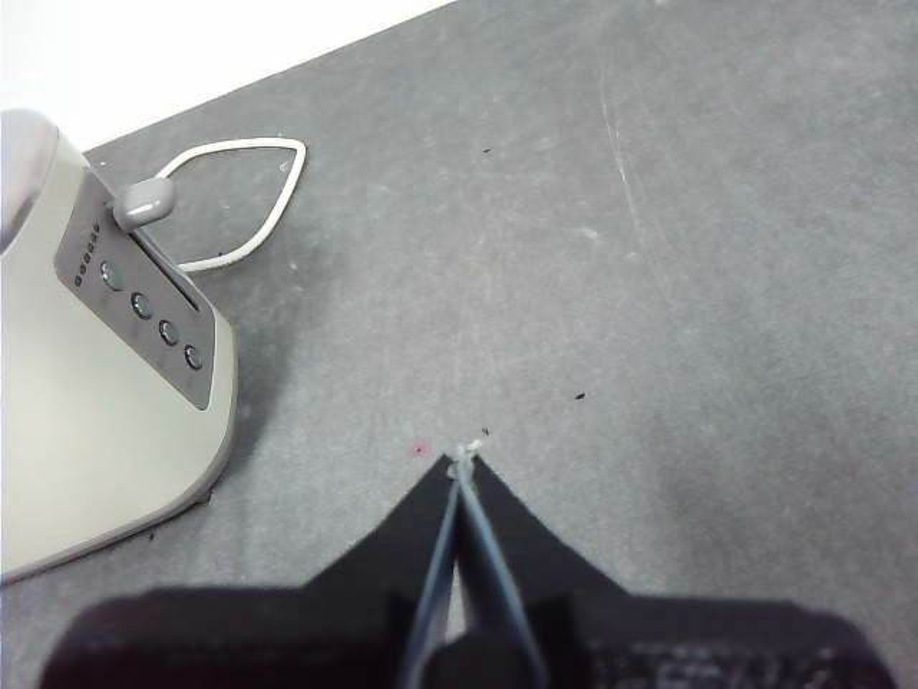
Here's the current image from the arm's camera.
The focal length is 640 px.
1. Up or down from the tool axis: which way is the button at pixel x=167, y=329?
down
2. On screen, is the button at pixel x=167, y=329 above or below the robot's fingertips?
above
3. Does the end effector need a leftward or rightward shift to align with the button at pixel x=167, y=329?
left
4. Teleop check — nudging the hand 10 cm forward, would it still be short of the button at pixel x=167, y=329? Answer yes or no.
yes
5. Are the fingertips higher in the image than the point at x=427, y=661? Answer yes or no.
yes
